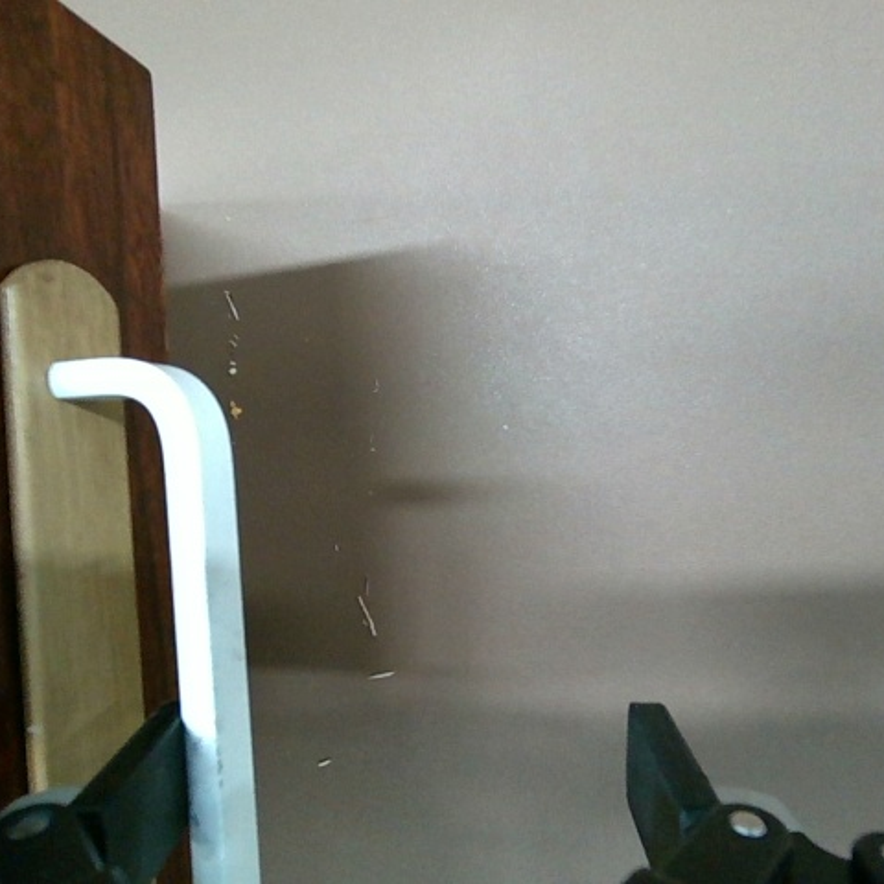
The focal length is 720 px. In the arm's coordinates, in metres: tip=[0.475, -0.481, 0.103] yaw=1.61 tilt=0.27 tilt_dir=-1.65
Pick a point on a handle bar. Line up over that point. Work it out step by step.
Handle bar: pixel (210, 555)
Where the gripper would land: (515, 598)
Gap right in the image ≈ -0.026 m
Gap up in the image ≈ 0.045 m
Image right, in the arm's axes = (cos(yaw), sin(yaw)) = (cos(1.61), sin(1.61)) = (-0.039, 0.999)
Image up, in the arm's axes = (-sin(yaw), cos(yaw)) = (-0.999, -0.039)
Move = gap right × image right + gap up × image up = -0.026 × (-0.039, 0.999) + 0.045 × (-0.999, -0.039) = (-0.044, -0.028) m
New position = tip + move = (0.475, -0.481) + (-0.044, -0.028) = (0.431, -0.509) m
Length of the move = √((-0.044)² + (-0.028)²) = 0.052 m
Already lined up (within 0.02 m)? 0.052 ≥ 0.02, so no
